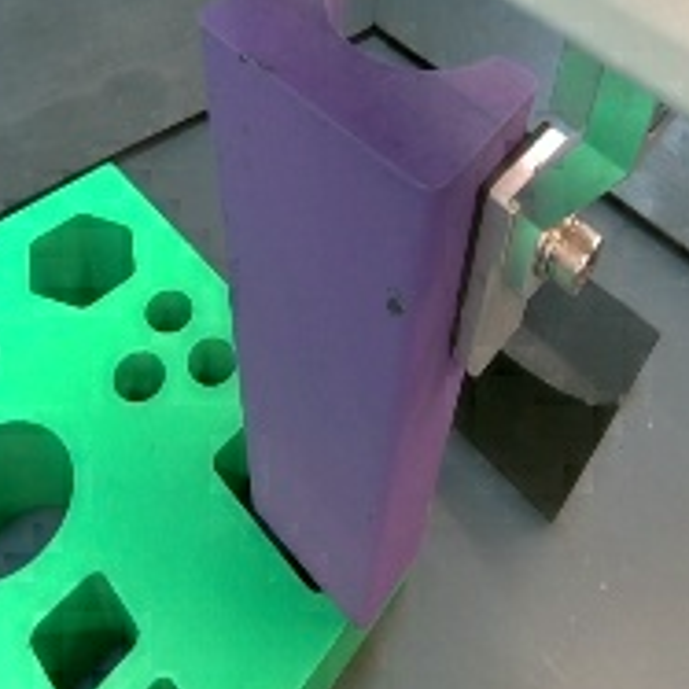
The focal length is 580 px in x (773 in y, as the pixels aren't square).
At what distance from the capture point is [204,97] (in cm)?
43.9

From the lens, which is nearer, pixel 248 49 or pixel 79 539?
pixel 248 49

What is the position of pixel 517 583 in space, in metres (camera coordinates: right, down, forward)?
(0.084, 0.087, 0.278)

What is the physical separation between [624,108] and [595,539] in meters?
0.243

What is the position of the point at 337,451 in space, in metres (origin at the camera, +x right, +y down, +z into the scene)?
(-0.002, 0.023, 0.164)

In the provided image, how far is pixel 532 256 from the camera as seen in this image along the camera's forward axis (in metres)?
0.112

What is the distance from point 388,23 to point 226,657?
0.462 m

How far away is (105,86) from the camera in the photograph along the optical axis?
0.394 meters

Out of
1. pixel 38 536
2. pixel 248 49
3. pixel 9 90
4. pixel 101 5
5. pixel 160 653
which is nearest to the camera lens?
pixel 248 49

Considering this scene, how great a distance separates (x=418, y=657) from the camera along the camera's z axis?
0.833ft

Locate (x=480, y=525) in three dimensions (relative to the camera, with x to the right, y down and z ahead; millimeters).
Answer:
(69, 69, 292)

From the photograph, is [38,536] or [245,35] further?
[38,536]

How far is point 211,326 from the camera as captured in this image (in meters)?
0.272

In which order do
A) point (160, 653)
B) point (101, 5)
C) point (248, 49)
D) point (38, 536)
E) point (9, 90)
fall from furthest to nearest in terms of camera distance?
point (101, 5) → point (9, 90) → point (38, 536) → point (160, 653) → point (248, 49)

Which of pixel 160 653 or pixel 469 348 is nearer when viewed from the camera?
pixel 469 348

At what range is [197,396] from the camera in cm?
25.1

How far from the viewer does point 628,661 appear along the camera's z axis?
0.865 feet

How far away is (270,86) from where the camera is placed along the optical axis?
11.5 cm

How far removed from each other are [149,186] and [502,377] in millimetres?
259

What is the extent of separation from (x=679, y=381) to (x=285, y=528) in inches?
10.92

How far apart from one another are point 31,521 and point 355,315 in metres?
0.206

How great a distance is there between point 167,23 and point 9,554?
29.9cm

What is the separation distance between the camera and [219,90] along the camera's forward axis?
129 mm
